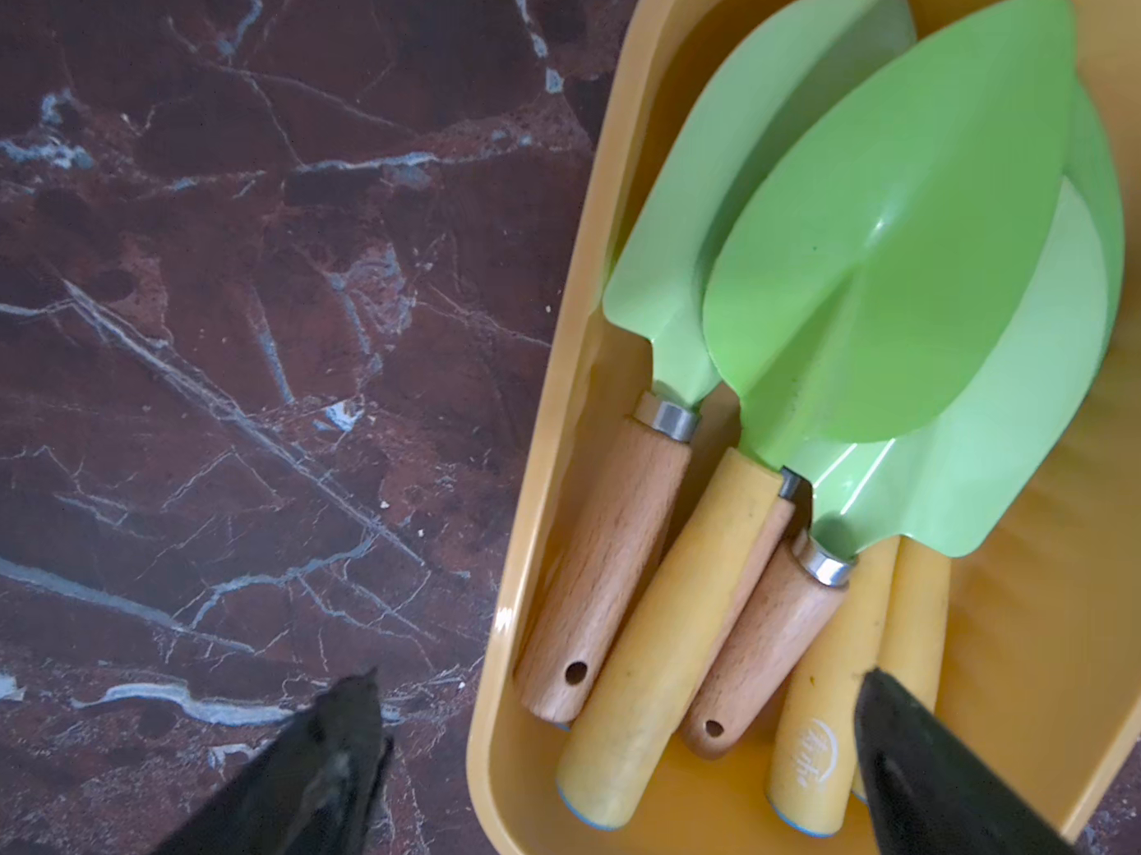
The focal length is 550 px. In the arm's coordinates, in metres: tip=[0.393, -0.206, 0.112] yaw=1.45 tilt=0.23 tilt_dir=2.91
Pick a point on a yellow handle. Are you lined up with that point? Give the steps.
Yellow handle: at (817, 754)
Spot straight below the gripper: (609, 539)
Gap right in the image ≈ 0.064 m
Gap up in the image ≈ -0.071 m
Image right, in the arm's axes = (cos(yaw), sin(yaw)) = (cos(1.45), sin(1.45)) = (0.121, 0.993)
Image up, in the arm's axes = (-sin(yaw), cos(yaw)) = (-0.993, 0.121)
Move = gap right × image right + gap up × image up = 0.064 × (0.121, 0.993) + (-0.071) × (-0.993, 0.121) = (0.078, 0.055) m
Target = tip + move = (0.393, -0.206) + (0.078, 0.055) = (0.471, -0.151) m
Length of the move = √(0.078² + 0.055²) = 0.095 m
Lined up (within 0.02 m)? 0.095 ≥ 0.02, so no
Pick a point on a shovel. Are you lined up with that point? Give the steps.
Shovel: at (839, 32)
Spot straight below the gripper: (609, 539)
Gap right in the image ≈ 0.053 m
Gap up in the image ≈ 0.114 m
Image right, in the arm's axes = (cos(yaw), sin(yaw)) = (cos(1.45), sin(1.45)) = (0.121, 0.993)
Image up, in the arm's axes = (-sin(yaw), cos(yaw)) = (-0.993, 0.121)
Move = gap right × image right + gap up × image up = 0.053 × (0.121, 0.993) + 0.114 × (-0.993, 0.121) = (-0.107, 0.066) m
Target = tip + move = (0.393, -0.206) + (-0.107, 0.066) = (0.286, -0.140) m
Length of the move = √((-0.107)² + 0.066²) = 0.126 m
Lined up (within 0.02 m)? 0.126 ≥ 0.02, so no
